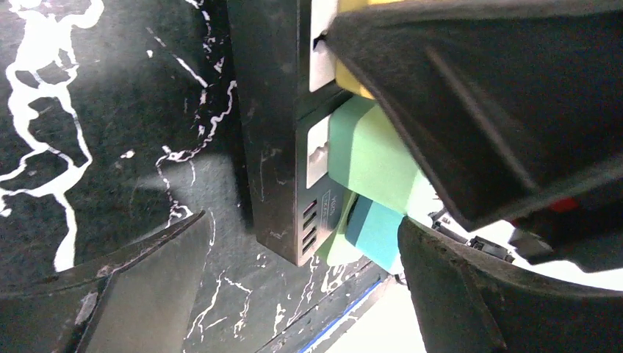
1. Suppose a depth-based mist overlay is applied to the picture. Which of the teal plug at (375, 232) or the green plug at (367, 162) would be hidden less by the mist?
the green plug
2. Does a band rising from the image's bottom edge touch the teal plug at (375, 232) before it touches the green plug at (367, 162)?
yes
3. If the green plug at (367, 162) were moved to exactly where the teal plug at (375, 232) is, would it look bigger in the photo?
no
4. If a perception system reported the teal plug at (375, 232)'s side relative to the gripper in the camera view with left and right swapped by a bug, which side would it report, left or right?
left
